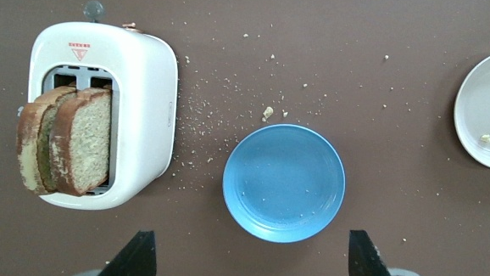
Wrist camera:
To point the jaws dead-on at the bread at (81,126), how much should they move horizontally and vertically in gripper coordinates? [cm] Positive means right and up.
(-18.3, 3.5)
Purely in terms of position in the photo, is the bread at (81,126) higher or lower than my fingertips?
higher
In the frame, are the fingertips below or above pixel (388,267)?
above
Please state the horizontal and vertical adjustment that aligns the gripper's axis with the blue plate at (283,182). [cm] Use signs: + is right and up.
(2.5, -8.7)
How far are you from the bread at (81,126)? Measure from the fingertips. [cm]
25.0
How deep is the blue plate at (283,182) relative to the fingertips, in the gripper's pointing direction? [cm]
37.9
